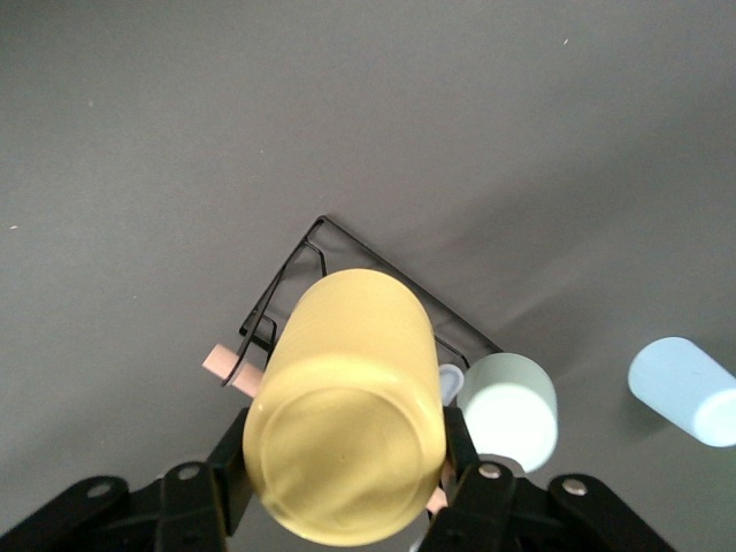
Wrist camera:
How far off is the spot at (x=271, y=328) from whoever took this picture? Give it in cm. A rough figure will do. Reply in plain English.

In this image, the depth of the spot at (x=271, y=328) is roughly 41 centimeters.

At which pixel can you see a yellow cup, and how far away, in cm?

(x=345, y=404), 12 centimeters

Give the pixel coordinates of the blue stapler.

There isn't a blue stapler in this view.

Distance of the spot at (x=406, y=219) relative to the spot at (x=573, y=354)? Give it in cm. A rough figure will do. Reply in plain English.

From the spot at (x=573, y=354) to the spot at (x=406, y=219) it is 22 centimeters.

